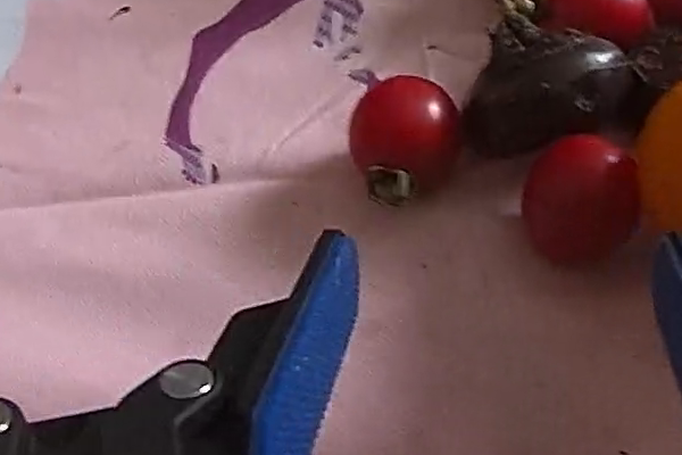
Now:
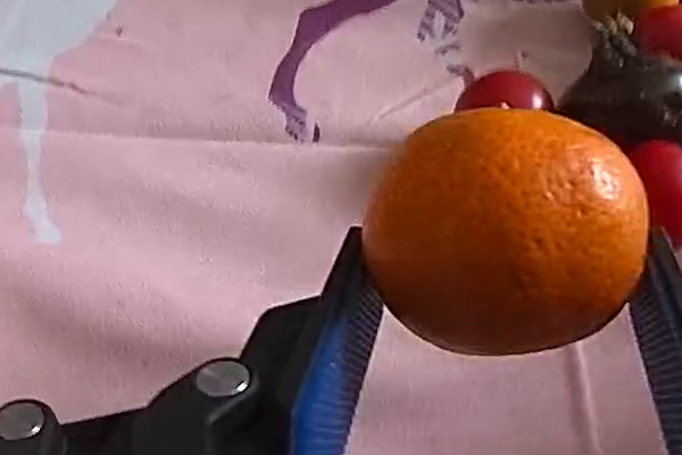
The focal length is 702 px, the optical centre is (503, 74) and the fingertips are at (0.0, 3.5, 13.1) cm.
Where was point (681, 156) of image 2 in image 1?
[602, 147]
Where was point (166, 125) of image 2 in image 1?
[69, 188]
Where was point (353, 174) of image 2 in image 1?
[253, 214]
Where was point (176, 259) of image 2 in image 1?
[90, 335]
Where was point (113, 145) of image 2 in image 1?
[21, 218]
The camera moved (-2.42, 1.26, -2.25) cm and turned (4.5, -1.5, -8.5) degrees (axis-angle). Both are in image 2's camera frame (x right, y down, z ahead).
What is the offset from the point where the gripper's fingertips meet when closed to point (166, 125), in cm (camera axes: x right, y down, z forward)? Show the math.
Same point in image 1: (69, 188)
Lens distortion: too large to triangulate
Depth by eye ≈ 20.2 cm
Right of the camera ≈ -10.6 cm
Down from the camera ≈ 1.6 cm
Offset = (right, down, depth) - fingertips = (-10.6, 1.6, 20.2) - (0.0, 3.5, 13.1) = (-10.6, -1.9, 7.1) cm
Between the fingers? no
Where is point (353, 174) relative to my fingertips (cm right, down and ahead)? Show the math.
Same point in image 1: (253, 214)
Lens distortion: too large to triangulate
Depth by eye ≈ 19.9 cm
Right of the camera ≈ -4.4 cm
Down from the camera ≈ 2.9 cm
Offset = (right, down, depth) - fingertips = (-4.4, 2.9, 19.9) - (0.0, 3.5, 13.1) = (-4.4, -0.6, 6.8) cm
Between the fingers? no
